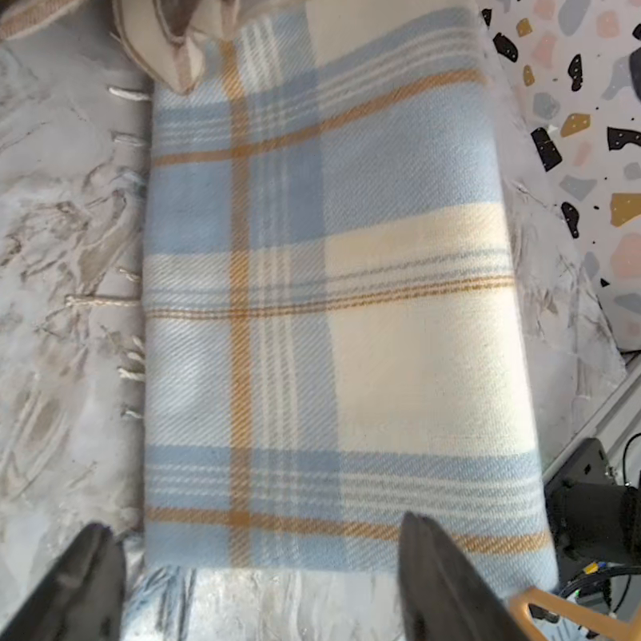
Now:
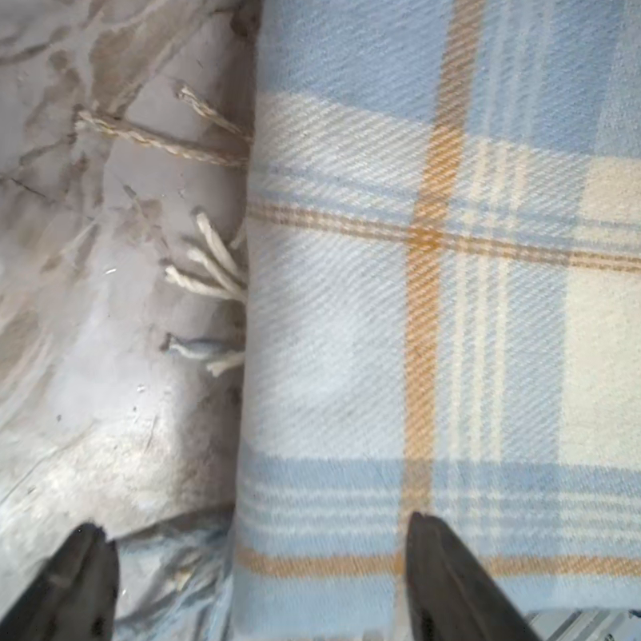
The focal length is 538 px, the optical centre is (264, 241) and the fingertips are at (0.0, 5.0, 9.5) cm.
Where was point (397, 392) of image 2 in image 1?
[226, 405]
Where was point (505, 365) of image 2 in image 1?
[296, 384]
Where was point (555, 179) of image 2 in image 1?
[308, 259]
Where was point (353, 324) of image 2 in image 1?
[197, 367]
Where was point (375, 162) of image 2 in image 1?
[202, 278]
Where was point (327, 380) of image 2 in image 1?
[180, 399]
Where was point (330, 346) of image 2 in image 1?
[180, 379]
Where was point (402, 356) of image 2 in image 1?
[230, 384]
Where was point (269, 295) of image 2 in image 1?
[149, 356]
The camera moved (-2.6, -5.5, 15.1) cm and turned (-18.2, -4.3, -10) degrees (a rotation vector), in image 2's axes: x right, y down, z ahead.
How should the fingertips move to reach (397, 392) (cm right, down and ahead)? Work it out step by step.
Match in image 1: (226, 405)
Lens distortion: small
Without the rotation = (226, 405) rotated by (18.2, 4.3, 10) degrees = (255, 225)
Disparity in y = 225 − 392 = -167 px
Pixels from centre = 225 − 241 = -16 px
Depth = (focal length × move down − pixels from centre × move ahead) ÷ disparity = (538 × (-5.5) − (-16) × 15.1) ÷ (-167) = (-2959 − (-241.6)) ÷ (-167) = -2717.4 ÷ (-167) = 16.3 cm
Right of the camera ≈ 4.0 cm
Down from the camera ≈ 4.3 cm
Offset = (right, down, depth) − fingertips = (4.0, 4.3, 16.3) − (0.0, 5.0, 9.5) = (4.0, -0.7, 6.8) cm
Would the fingertips close on that exact spot? no
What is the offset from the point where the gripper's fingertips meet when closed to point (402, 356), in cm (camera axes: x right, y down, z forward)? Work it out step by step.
Match in image 1: (230, 384)
Lens distortion: small
Without the rotation = (230, 384) rotated by (18.2, 4.3, 10) degrees = (262, 206)
Disparity in y = 206 − 356 = -150 px
Pixels from centre = 206 − 241 = -35 px
Depth = (focal length × move down − pixels from centre × move ahead) ÷ disparity = (538 × (-5.5) − (-35) × 15.1) ÷ (-150) = (-2959 − (-528.5)) ÷ (-150) = -2430.5 ÷ (-150) = 16.2 cm
Right of the camera ≈ 4.2 cm
Down from the camera ≈ 3.2 cm
Offset = (right, down, depth) − fingertips = (4.2, 3.2, 16.2) − (0.0, 5.0, 9.5) = (4.2, -1.8, 6.7) cm
Would the fingertips close on that exact spot? no
